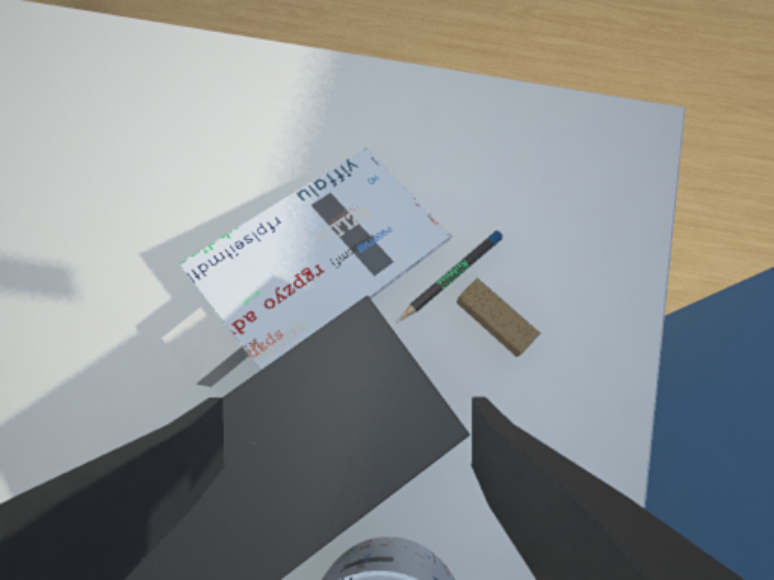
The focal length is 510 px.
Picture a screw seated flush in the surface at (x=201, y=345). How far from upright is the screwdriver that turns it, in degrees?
0°
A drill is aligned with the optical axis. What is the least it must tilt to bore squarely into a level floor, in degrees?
15°
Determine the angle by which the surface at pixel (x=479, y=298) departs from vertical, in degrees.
90°
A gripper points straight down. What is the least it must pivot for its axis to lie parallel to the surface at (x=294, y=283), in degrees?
78°
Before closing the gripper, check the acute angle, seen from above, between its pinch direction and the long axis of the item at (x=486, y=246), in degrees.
41°
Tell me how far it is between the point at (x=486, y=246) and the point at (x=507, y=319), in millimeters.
59 millimetres
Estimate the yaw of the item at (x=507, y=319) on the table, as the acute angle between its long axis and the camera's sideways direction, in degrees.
44°
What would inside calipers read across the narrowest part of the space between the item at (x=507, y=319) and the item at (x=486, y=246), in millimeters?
11 millimetres
